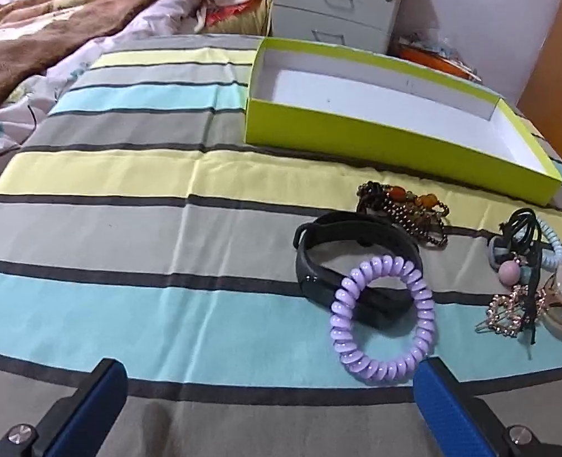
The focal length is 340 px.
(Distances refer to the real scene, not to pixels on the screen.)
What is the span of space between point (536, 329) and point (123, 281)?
236 millimetres

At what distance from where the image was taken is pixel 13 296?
131 mm

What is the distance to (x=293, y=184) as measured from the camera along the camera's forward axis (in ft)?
0.679

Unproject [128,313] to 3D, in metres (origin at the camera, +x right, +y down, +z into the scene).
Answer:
(-0.068, 0.037, 0.138)

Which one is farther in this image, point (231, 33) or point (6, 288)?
point (231, 33)

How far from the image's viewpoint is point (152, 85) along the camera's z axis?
0.279 metres

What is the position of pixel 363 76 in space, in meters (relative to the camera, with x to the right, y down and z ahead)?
(0.087, -0.160, 0.326)

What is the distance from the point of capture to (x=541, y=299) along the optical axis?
0.529ft

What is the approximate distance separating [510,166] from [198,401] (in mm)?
262

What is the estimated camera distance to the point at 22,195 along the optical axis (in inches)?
6.90

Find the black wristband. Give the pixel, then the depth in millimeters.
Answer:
(316, 272), 149 millimeters

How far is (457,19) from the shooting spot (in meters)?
1.093

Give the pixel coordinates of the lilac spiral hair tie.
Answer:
[384,318]

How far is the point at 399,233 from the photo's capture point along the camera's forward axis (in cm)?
17.5

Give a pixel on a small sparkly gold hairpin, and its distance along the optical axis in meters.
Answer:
(509, 310), 0.165 meters

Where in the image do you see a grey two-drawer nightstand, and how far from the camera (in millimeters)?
(336,6), 883 millimeters

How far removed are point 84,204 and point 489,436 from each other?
21.3cm

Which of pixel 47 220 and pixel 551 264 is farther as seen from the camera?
pixel 551 264

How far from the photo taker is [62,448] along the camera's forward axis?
5.8 centimetres

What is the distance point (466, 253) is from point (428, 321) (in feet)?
0.253

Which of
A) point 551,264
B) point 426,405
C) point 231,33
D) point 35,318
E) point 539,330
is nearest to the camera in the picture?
point 426,405

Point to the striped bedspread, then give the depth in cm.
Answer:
(141, 279), 15.0 cm
